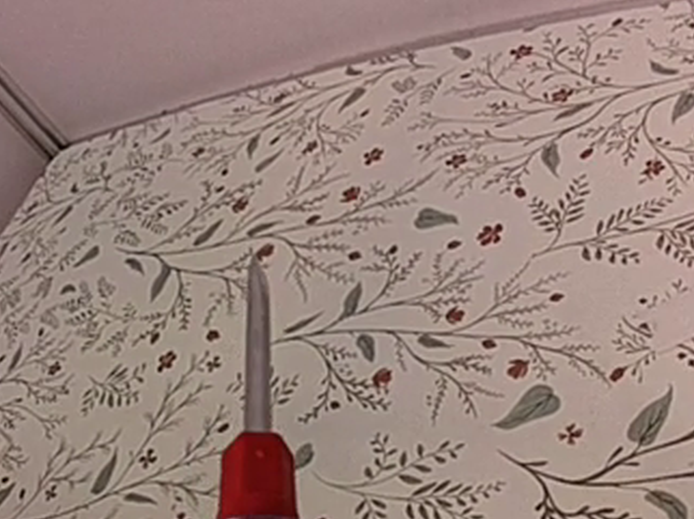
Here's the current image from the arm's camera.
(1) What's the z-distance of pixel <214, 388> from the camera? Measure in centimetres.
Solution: About 45.6 centimetres
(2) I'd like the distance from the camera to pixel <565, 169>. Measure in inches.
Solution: About 17.5 inches
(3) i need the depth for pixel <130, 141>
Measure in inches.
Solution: About 31.0 inches
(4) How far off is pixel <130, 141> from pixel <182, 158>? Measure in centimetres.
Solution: About 12.9 centimetres
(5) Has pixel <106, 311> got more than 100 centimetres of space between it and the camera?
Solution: No
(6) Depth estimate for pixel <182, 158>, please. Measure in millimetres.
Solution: About 692 millimetres
